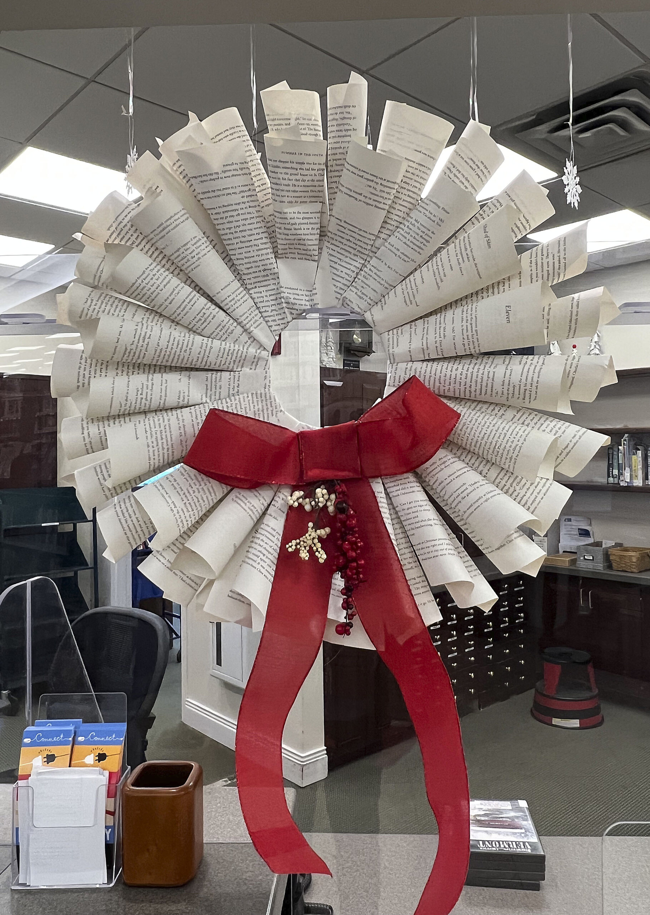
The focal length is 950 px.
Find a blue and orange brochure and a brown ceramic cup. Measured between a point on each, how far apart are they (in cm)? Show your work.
Blue and orange brochure: pixel (103, 757), depth ≈ 84.8 cm
Brown ceramic cup: pixel (162, 824), depth ≈ 81.3 cm
Gap in the image plane ≈ 7.4 cm
Depth gap = 84.8 − 81.3 = 3.5 cm
Straight-line distance = √(gap in the image plane² + depth gap²) = √(7.4² + 3.5²) = 8.2 cm
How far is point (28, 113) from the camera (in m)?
1.04
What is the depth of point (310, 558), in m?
0.75
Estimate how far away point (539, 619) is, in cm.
95.6
